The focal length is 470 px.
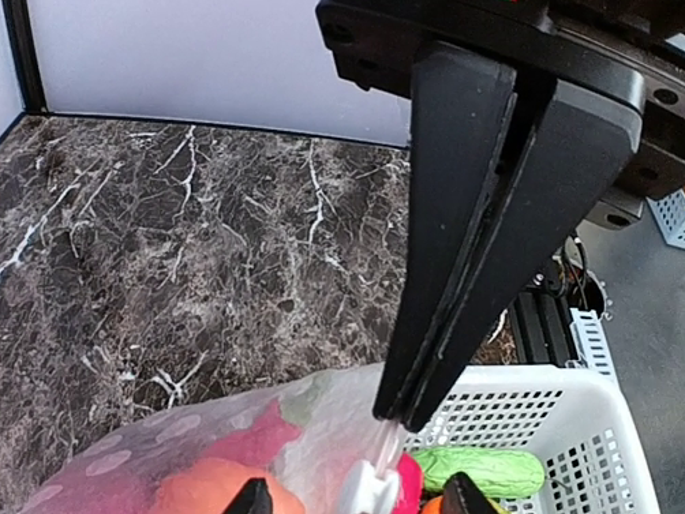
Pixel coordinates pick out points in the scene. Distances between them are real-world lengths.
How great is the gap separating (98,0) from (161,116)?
0.217m

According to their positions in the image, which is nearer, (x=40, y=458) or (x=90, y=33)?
(x=40, y=458)

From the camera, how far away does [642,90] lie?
0.244 feet

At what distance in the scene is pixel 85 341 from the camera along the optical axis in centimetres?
39.5

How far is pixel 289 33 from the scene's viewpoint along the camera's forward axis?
60.3 centimetres

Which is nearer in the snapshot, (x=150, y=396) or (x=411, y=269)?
(x=411, y=269)

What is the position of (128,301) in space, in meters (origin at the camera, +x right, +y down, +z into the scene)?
(-0.212, 0.045, 0.433)

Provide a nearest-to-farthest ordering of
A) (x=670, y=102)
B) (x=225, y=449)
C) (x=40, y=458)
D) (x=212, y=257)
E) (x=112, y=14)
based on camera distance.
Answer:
(x=670, y=102)
(x=225, y=449)
(x=40, y=458)
(x=212, y=257)
(x=112, y=14)

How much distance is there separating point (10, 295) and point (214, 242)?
237 mm

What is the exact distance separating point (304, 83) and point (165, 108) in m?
0.227

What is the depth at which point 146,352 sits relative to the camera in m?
0.401

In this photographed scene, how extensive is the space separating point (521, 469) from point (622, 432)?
0.086 metres

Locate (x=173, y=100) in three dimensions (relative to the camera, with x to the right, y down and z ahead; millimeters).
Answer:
(-265, -245, 675)

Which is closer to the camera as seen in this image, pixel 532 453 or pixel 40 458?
pixel 40 458

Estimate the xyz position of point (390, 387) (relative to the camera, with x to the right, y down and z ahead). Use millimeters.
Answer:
(10, 27, 96)

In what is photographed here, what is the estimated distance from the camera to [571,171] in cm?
7.8

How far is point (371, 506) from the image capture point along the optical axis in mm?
85

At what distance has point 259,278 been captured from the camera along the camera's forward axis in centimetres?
47.7

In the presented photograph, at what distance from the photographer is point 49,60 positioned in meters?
0.607

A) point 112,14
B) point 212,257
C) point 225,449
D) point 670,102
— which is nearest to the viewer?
point 670,102

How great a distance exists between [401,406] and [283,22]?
616 mm

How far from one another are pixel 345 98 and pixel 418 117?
2.073 ft

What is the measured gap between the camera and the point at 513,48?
0.260 ft
